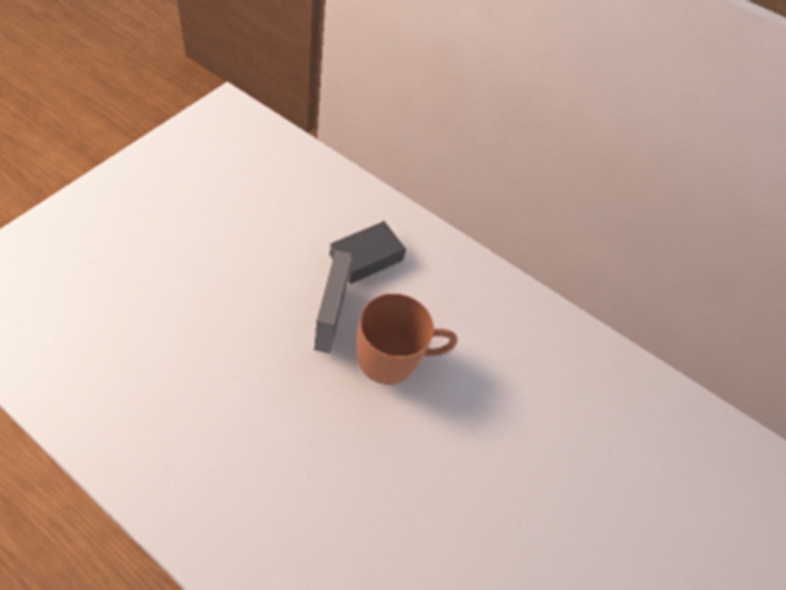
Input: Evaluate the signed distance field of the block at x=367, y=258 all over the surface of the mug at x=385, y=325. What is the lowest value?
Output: 7.7 centimetres
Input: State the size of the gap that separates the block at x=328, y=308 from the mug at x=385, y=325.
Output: 2.8 centimetres
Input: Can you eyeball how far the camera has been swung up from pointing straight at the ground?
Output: 34°
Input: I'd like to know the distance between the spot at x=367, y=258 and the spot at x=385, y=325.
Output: 9.9 centimetres
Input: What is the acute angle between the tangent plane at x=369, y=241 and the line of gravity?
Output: 90°
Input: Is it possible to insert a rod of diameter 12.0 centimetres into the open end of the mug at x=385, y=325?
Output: No
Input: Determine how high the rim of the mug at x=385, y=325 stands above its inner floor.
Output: 8.1 centimetres
